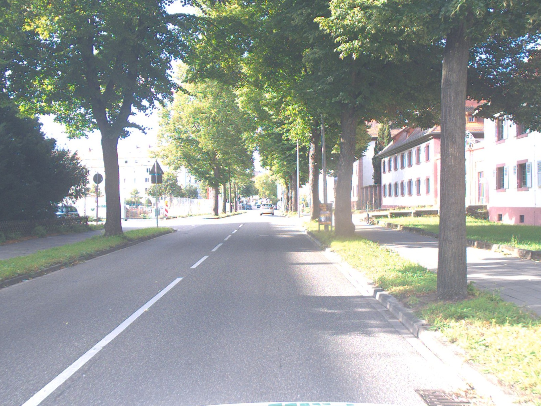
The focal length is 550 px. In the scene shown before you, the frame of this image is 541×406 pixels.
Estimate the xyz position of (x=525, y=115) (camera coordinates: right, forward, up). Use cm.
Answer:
(746, 1576, 243)

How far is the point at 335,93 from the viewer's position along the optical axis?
17.2 metres

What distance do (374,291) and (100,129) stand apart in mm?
14240

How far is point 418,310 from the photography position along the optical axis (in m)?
7.10

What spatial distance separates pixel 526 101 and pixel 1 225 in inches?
709

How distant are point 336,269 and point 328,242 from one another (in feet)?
16.9

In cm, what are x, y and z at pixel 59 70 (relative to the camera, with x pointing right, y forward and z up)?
(-759, 1975, 453)

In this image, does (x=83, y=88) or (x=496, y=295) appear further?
(x=83, y=88)

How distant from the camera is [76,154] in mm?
27917

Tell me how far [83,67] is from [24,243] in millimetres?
6462

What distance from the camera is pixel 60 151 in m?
28.6

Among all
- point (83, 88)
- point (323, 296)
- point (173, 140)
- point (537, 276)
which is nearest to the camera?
point (323, 296)

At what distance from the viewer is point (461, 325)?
606 centimetres

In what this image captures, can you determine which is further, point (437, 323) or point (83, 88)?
point (83, 88)

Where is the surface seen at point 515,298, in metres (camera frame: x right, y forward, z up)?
(3.51, 7.75, -1.30)

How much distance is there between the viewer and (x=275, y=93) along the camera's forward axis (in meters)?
31.3

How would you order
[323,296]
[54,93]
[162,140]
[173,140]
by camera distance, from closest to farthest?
[323,296] → [54,93] → [173,140] → [162,140]

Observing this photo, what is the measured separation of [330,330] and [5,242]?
53.8 ft

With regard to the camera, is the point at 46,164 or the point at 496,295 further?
the point at 46,164

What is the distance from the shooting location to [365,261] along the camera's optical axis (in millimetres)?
12205

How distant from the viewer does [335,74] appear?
17.1 meters

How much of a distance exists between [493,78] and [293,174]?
37653 millimetres

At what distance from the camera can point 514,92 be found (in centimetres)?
1706
